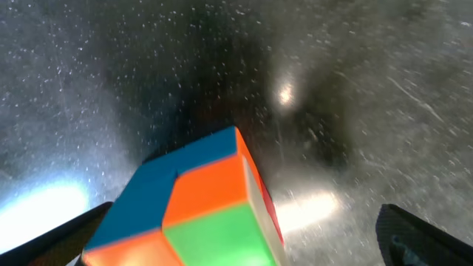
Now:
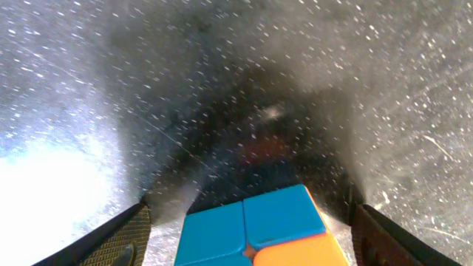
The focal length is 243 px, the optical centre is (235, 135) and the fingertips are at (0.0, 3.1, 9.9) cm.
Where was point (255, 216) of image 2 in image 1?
[188, 155]
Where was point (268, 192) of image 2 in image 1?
[204, 137]
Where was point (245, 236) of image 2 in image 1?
[176, 169]
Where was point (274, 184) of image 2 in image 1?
[208, 130]
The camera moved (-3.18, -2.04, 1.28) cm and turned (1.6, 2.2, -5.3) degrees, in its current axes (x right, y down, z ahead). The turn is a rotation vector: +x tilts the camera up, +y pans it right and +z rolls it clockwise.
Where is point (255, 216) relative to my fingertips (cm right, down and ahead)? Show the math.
In image 1: (188, 155)
Lens distortion: small
Corrected for the turn = (188, 155) rotated by (-1.6, -2.2, 5.3) degrees = (176, 157)
Shift in x = 176 − 255 = -79 px
Pixels from centre = 176 − 235 = -59 px
Depth = (focal length × move right − pixels from centre × move ahead) ÷ shift = (243 × (-3.18) − (-59) × 1.28) ÷ (-79) = (-772.74 − (-75.52)) ÷ (-79) = -697.22 ÷ (-79) = 8.8 cm
Right of the camera = (x − centre x) × depth ÷ focal length = (255 − 235) × 8.8 ÷ 243 = 0.7 cm
Down from the camera = (y − centre y) × depth ÷ focal length = (216 − 135) × 8.8 ÷ 243 = 2.9 cm
Offset = (right, down, depth) − fingertips = (0.7, 2.9, 8.8) − (0.0, 3.1, 9.9) = (0.7, -0.2, -1.1) cm
Between the fingers? yes
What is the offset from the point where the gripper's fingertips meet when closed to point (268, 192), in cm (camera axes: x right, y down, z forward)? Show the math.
In image 1: (204, 137)
Lens distortion: small
Corrected for the turn = (204, 137) rotated by (-1.6, -2.2, 5.3) degrees = (194, 140)
Shift in x = 194 − 268 = -74 px
Pixels from centre = 194 − 235 = -41 px
Depth = (focal length × move right − pixels from centre × move ahead) ÷ shift = (243 × (-3.18) − (-41) × 1.28) ÷ (-74) = (-772.74 − (-52.48)) ÷ (-74) = -720.26 ÷ (-74) = 9.7 cm
Right of the camera = (x − centre x) × depth ÷ focal length = (268 − 235) × 9.7 ÷ 243 = 1.3 cm
Down from the camera = (y − centre y) × depth ÷ focal length = (192 − 135) × 9.7 ÷ 243 = 2.3 cm
Offset = (right, down, depth) − fingertips = (1.3, 2.3, 9.7) − (0.0, 3.1, 9.9) = (1.3, -0.8, -0.2) cm
Between the fingers? yes
